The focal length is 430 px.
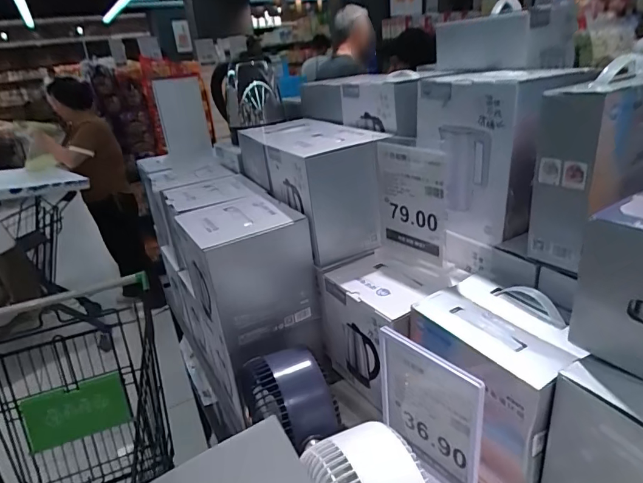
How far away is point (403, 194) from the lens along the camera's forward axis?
2.376ft

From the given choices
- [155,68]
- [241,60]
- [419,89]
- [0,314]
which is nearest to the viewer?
[419,89]

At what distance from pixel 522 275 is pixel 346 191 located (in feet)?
1.069

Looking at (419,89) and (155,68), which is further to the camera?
(155,68)

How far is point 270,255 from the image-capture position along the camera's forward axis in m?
0.724

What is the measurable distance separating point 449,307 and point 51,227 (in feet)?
6.834

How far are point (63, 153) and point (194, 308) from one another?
1589mm

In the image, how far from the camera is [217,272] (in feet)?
2.290

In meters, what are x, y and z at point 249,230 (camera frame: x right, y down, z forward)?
(-0.118, -0.018, 0.702)

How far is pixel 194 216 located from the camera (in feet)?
2.623

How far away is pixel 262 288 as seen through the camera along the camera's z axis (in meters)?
0.737

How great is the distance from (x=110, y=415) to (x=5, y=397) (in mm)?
264

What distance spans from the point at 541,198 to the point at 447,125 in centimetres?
20.3

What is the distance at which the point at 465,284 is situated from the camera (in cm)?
65.7

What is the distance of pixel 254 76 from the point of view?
107.5cm

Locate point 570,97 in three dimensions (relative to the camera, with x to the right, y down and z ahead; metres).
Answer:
(0.284, -0.164, 0.489)

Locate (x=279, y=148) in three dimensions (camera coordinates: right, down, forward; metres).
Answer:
(-0.080, -0.179, 0.825)

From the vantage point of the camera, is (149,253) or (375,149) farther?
(149,253)

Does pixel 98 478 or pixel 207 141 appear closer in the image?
pixel 207 141

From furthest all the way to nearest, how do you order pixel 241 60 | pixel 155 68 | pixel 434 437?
pixel 155 68 → pixel 241 60 → pixel 434 437

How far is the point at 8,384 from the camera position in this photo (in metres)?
1.136

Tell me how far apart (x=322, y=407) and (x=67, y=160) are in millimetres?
2029

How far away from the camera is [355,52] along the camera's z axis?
7.014 ft
